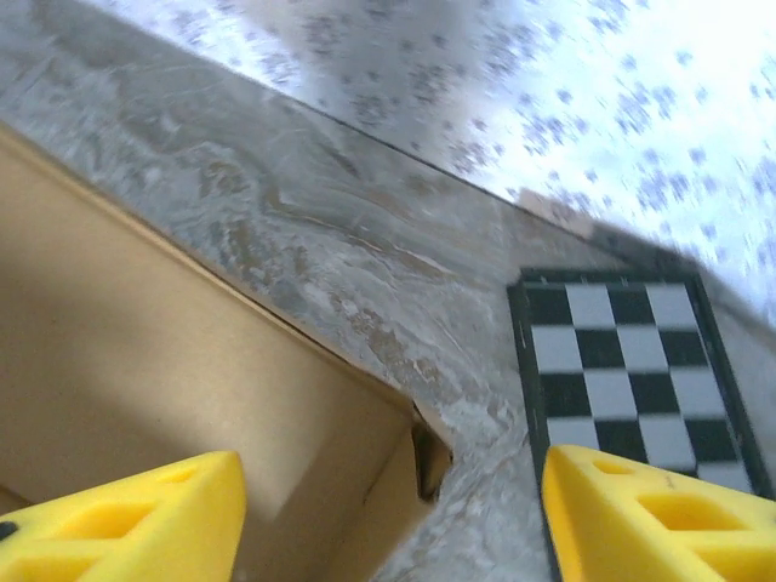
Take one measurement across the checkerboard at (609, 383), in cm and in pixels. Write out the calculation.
True span ≈ 18.3 cm
Edge pixels: (523, 382), (734, 385)
Apparent span = √((734 - 523)² + (385 - 382)²) = 211 px
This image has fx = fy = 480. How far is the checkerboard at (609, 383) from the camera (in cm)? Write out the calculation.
Depth = focal length · true span / apparent span = 480 · 18.3 / 211 = 41.6 cm
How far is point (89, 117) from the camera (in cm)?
50.5
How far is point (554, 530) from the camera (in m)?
0.091
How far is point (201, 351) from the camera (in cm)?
20.7
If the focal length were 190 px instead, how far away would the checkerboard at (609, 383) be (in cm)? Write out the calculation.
Depth = focal length · true span / apparent span = 190 · 18.3 / 211 = 16.5 cm
